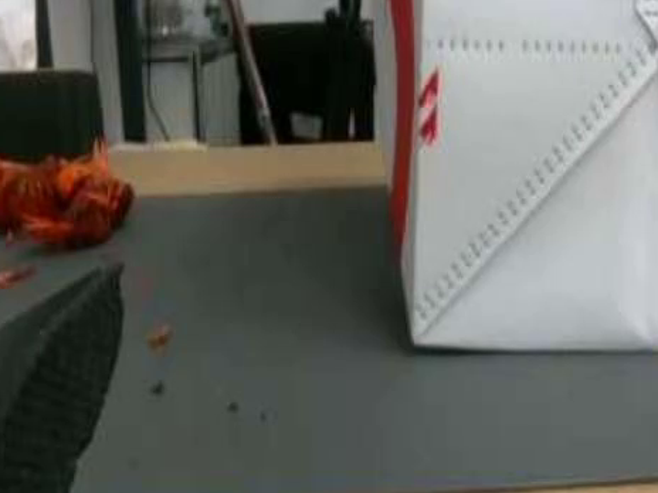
Question: Work out how far pixel (518, 0) is from the camera's viewpoint.
Options: 26.7 cm | 17.5 cm
Answer: 26.7 cm

Question: Next, the distance between pixel (58, 3) and pixel (143, 360).
Options: 92.0 cm | 198.8 cm
Answer: 92.0 cm

Question: what is distance between pixel (518, 0) and pixel (328, 257)
Options: 53.8 cm | 27.1 cm | 19.2 cm | 38.2 cm
Answer: 19.2 cm

Question: Depth-wise, which is further back, pixel (328, 257) or pixel (58, 3)?
Options: pixel (328, 257) | pixel (58, 3)
Answer: pixel (58, 3)

Question: Please report the distance between the lens and pixel (589, 255).
Options: 14.4 cm | 28.1 cm
Answer: 28.1 cm

